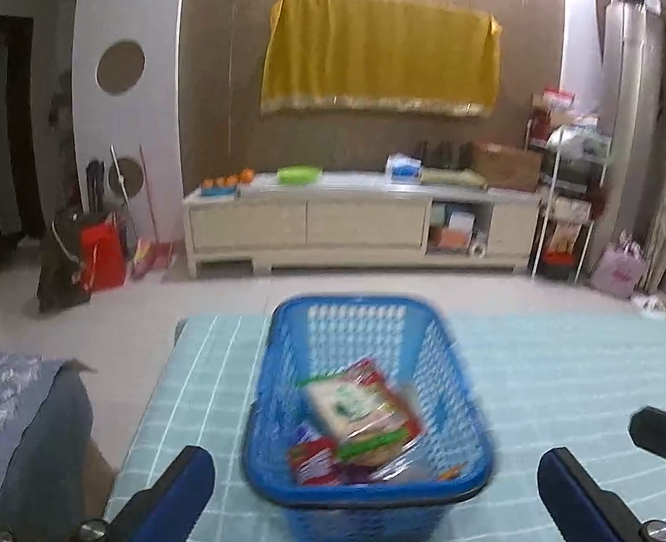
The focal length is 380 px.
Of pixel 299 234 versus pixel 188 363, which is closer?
pixel 188 363

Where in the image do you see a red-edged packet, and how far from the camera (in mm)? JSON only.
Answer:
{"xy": [389, 400], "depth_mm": 365}

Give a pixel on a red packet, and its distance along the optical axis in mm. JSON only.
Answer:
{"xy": [313, 463], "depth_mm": 308}

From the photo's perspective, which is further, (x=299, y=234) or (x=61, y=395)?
(x=299, y=234)

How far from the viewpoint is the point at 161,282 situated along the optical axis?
62.68 inches

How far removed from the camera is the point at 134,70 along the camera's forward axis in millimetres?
1497

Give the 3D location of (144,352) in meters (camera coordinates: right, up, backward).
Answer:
(-0.645, -0.246, -1.162)

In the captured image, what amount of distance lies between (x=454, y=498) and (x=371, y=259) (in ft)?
4.688

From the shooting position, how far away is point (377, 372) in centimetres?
40.1

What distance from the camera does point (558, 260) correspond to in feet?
5.296

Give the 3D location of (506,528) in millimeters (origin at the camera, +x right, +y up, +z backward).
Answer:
(155, -227, -259)

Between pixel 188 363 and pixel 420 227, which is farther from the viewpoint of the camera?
pixel 420 227

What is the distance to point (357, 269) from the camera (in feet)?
5.379

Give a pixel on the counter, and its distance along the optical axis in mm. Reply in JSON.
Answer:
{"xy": [554, 378], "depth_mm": 447}

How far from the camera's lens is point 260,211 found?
1.517m

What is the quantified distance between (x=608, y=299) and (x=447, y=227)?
0.876 m

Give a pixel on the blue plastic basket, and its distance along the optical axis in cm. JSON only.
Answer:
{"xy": [367, 497], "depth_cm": 20.4}

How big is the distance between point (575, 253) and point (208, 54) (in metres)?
1.990

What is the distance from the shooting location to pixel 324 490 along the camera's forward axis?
0.207 m

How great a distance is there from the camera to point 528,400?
1.349 feet

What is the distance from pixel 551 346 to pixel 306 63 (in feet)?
5.015
